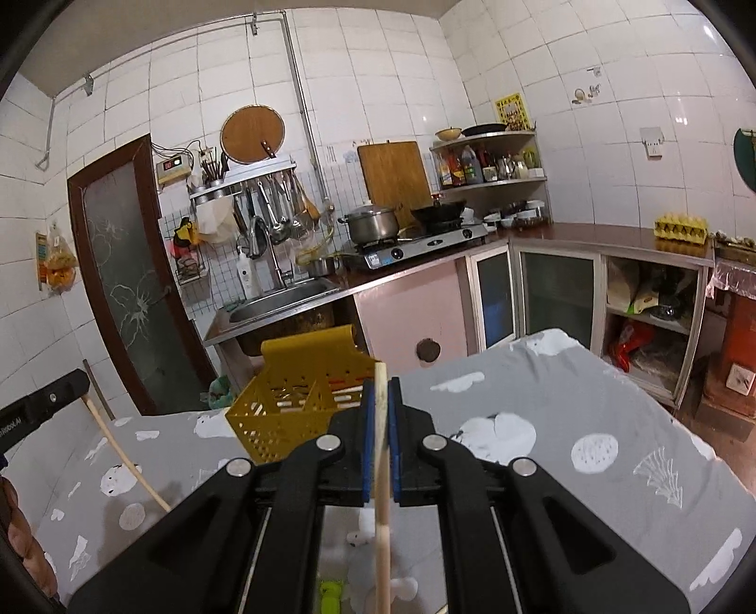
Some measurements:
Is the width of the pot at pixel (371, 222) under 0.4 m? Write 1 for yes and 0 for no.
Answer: 1
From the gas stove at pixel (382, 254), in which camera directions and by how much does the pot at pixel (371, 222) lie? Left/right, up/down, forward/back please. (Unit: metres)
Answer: left 0.05 m, up 0.17 m, forward 0.07 m
